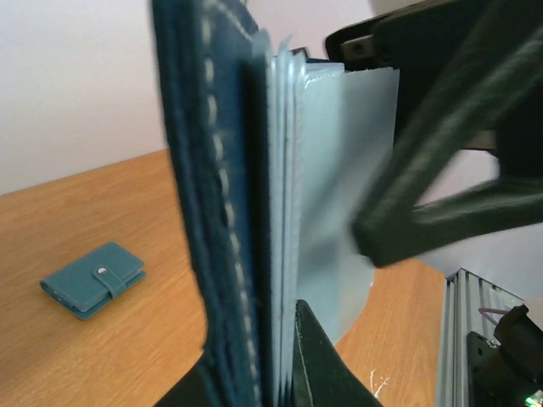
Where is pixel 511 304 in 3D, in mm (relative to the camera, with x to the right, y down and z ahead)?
(508, 218, 690)

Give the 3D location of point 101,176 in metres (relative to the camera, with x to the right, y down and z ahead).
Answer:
(-0.327, -0.047, 0.646)

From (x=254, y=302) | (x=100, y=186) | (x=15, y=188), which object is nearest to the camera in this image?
(x=254, y=302)

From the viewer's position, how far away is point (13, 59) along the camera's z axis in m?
0.46

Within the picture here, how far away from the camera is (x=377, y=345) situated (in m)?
0.49

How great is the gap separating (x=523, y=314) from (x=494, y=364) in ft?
0.33

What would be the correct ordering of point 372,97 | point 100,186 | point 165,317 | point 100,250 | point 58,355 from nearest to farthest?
point 372,97 < point 58,355 < point 165,317 < point 100,250 < point 100,186

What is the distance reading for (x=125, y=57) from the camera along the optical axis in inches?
24.06

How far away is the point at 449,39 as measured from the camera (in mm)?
111

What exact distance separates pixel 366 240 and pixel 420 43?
0.08m

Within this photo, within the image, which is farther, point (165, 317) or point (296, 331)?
point (165, 317)

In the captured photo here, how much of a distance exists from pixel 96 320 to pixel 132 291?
60 millimetres

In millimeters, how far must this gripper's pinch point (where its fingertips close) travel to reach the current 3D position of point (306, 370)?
39

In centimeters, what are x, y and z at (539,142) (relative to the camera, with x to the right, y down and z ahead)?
(7.9, -1.7, 9.6)

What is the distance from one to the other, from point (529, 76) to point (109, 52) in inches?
25.49

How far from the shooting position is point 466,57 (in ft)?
0.26

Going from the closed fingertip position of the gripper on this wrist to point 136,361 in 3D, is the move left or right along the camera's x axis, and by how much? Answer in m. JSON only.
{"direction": "left", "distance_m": 0.150}

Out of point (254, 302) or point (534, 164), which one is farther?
point (534, 164)

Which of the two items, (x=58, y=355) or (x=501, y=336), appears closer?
(x=58, y=355)

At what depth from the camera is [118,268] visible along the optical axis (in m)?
0.45

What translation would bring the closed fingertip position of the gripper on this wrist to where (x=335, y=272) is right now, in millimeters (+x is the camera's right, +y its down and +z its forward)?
(28, -3, 50)

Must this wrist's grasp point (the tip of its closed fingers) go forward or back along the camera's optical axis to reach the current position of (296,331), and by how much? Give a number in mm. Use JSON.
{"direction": "back", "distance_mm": 24}

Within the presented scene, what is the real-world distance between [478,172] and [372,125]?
66.7cm

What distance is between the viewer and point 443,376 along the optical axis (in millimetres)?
481

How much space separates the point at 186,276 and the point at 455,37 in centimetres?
46.3

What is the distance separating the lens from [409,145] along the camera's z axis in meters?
0.08

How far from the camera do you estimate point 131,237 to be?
53.1 centimetres
